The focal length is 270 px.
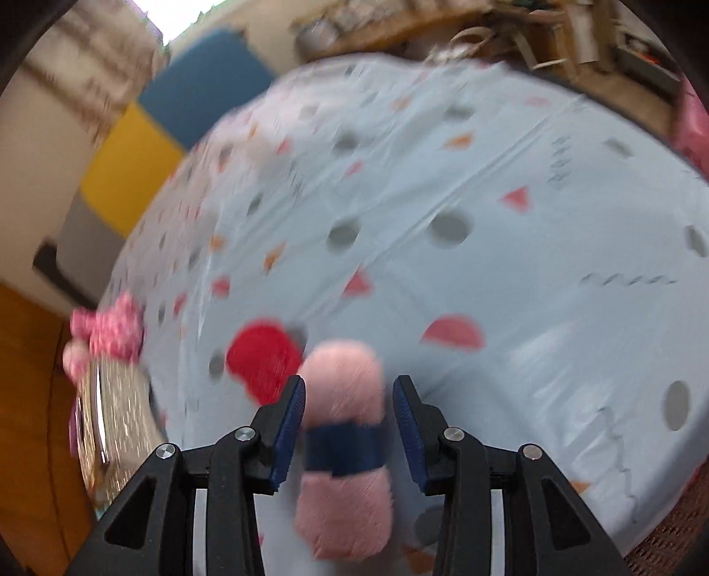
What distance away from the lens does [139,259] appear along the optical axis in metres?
0.528

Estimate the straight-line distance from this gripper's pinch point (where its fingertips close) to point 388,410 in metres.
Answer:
0.042

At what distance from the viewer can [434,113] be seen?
23.9 centimetres

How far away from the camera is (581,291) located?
4.78 inches

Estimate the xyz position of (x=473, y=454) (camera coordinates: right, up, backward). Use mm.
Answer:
(38, -44, -67)

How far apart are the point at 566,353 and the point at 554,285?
0.044 m

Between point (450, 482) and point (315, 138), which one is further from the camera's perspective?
point (315, 138)

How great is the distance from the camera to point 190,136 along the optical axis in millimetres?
615

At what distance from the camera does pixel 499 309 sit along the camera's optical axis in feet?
0.481

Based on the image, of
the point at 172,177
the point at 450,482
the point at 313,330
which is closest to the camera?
the point at 450,482

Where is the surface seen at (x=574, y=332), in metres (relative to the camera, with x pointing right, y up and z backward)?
(0.131, -0.013, -0.117)

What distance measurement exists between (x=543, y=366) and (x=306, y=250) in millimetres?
213

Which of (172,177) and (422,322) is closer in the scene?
(422,322)

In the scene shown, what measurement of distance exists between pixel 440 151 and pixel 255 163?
0.881 ft

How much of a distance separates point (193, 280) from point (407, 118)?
1.126ft

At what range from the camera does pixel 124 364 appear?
0.286 meters

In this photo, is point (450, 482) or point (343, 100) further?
point (343, 100)

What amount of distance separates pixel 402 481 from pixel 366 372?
70 mm

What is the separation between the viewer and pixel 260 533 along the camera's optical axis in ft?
0.510

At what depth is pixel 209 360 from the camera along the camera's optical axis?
25.9cm

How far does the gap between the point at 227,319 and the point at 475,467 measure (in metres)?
0.267

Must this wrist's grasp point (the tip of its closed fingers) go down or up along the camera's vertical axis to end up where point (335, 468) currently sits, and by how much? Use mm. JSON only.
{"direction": "down", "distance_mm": 44}

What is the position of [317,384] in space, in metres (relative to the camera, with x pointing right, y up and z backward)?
(-0.016, -0.040, -0.142)

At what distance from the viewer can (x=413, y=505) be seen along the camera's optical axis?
4.85 inches

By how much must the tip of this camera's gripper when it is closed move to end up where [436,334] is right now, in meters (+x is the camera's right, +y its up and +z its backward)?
(0.053, 0.021, -0.033)

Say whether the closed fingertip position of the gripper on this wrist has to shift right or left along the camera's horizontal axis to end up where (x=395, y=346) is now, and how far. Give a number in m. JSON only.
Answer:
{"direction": "right", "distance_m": 0.029}

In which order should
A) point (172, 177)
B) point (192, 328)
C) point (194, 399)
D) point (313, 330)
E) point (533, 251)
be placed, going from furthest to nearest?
point (172, 177), point (192, 328), point (194, 399), point (313, 330), point (533, 251)
